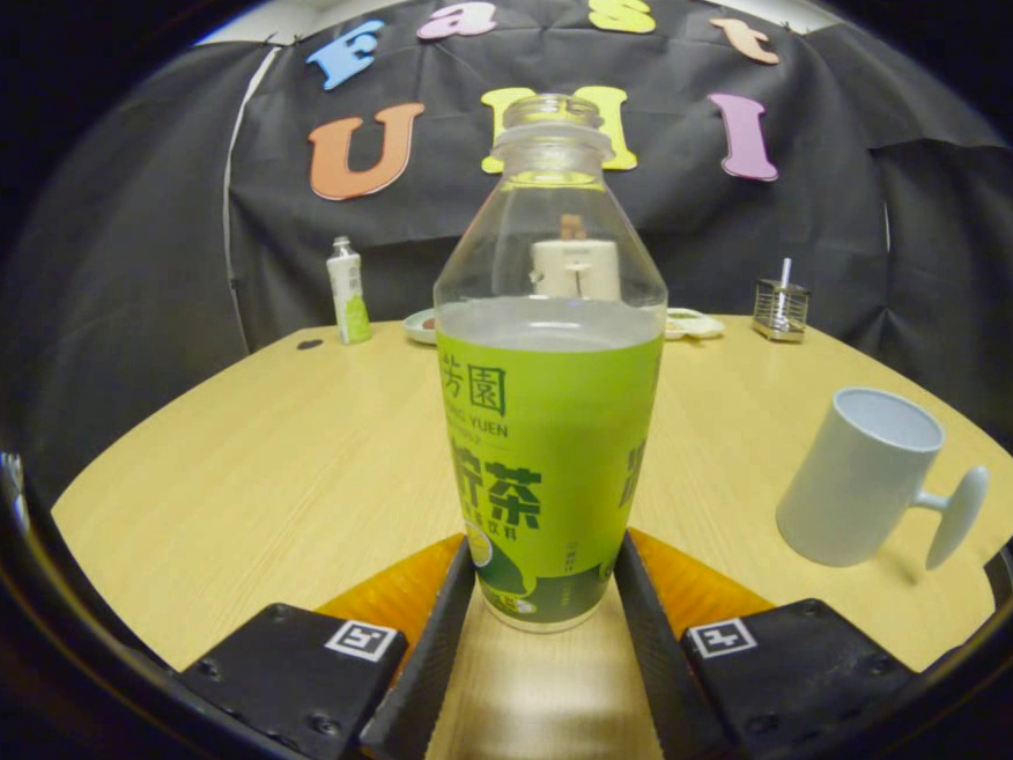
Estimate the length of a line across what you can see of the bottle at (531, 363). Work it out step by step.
Real size ≈ 5.4 cm
Opposite edges: (439, 369), (660, 356)
Size in pixels = sqrt((660 - 439)^2 + (369 - 356)^2) = 221 px
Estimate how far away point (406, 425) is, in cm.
31.5
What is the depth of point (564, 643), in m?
0.125
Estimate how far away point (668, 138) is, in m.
0.609
